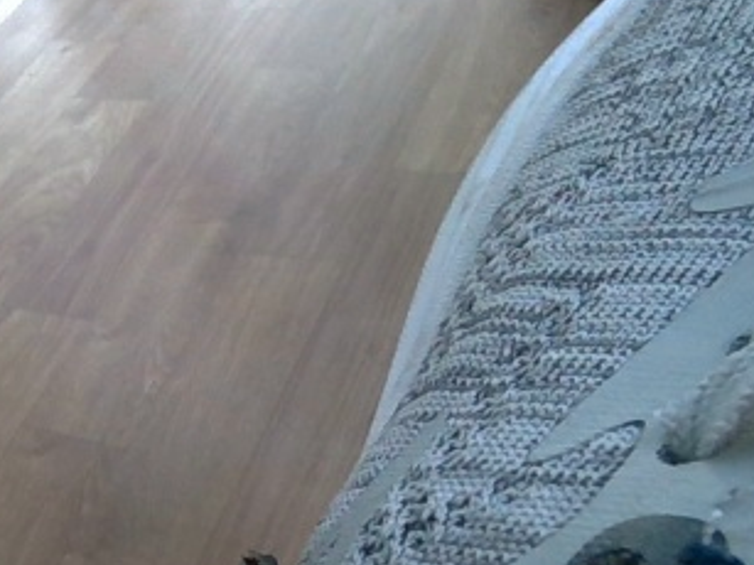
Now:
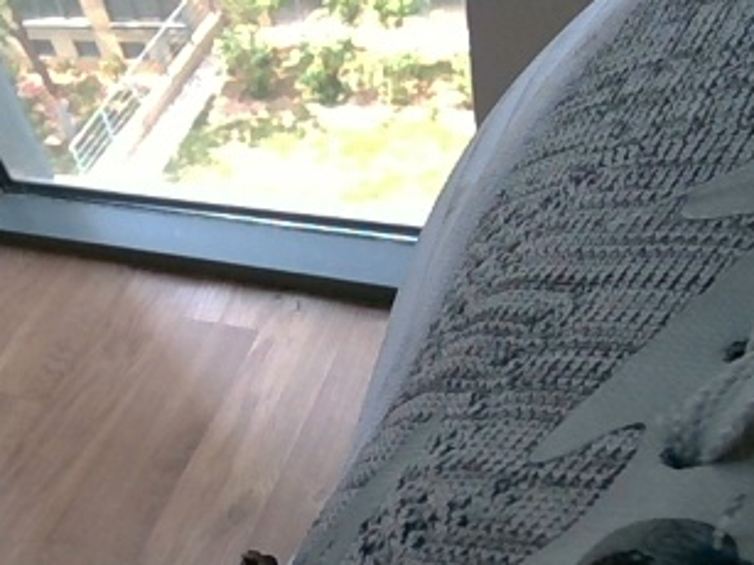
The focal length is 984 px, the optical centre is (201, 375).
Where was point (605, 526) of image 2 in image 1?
on the gripper
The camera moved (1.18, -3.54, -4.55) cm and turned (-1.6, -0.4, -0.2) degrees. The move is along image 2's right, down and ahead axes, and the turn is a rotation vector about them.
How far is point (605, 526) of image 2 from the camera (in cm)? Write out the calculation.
Same point in image 1: it moves with the camera, so can't triangulate
Depth by eye ~ 7.5 cm
